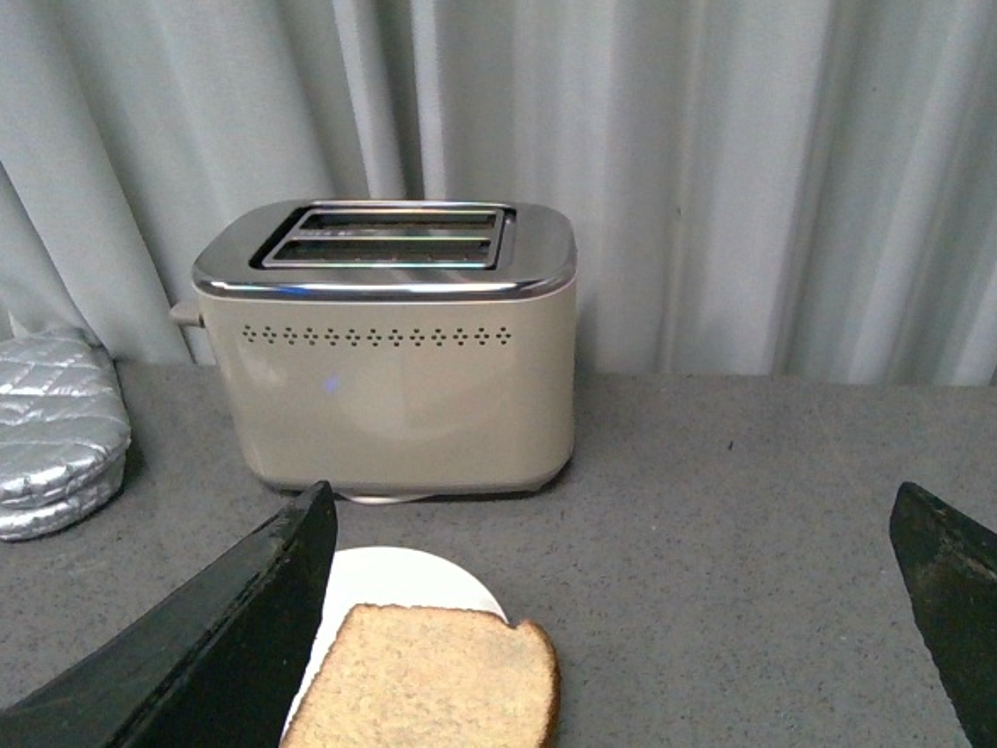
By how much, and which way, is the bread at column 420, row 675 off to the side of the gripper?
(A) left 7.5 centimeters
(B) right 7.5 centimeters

(A) left 7.5 centimeters

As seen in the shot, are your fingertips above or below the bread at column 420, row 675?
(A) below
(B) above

(B) above

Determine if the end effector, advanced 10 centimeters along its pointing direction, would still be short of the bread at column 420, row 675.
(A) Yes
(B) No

(A) Yes

